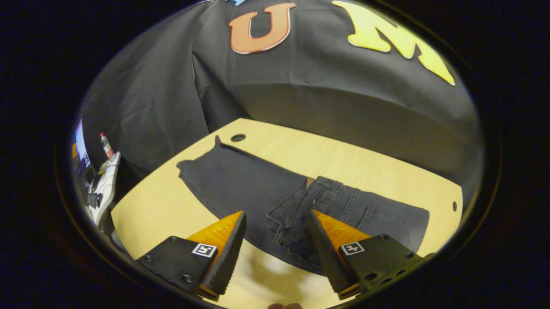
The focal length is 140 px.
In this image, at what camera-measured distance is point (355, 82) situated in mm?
255

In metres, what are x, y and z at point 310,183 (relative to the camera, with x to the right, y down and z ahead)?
(0.060, 0.051, 0.235)

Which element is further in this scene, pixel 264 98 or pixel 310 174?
pixel 264 98

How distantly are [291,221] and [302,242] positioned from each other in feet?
0.13

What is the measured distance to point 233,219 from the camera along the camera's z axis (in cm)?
12.5

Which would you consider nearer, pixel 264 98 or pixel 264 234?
pixel 264 234

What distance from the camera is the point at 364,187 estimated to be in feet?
0.84

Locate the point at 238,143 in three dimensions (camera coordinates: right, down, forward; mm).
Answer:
(-123, -57, 435)

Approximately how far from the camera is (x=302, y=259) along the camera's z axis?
0.423ft

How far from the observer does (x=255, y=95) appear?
1.478ft

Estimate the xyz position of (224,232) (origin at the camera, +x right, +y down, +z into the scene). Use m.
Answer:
(-0.045, 0.073, 0.097)

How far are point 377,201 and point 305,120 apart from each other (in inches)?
13.36

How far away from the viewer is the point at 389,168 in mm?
291

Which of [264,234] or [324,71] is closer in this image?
[264,234]

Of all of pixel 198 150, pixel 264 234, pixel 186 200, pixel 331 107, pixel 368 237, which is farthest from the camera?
pixel 198 150

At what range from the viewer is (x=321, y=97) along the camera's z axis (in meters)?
0.33

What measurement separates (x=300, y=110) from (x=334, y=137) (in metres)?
0.14

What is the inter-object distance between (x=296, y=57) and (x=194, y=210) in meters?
0.49

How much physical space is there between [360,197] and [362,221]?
0.164ft

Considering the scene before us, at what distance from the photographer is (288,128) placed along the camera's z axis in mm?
486

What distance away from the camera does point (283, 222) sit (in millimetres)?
176

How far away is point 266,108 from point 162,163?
72.9 cm

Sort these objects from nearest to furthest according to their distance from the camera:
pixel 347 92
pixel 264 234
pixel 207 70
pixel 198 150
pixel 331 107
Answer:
pixel 264 234, pixel 347 92, pixel 331 107, pixel 198 150, pixel 207 70
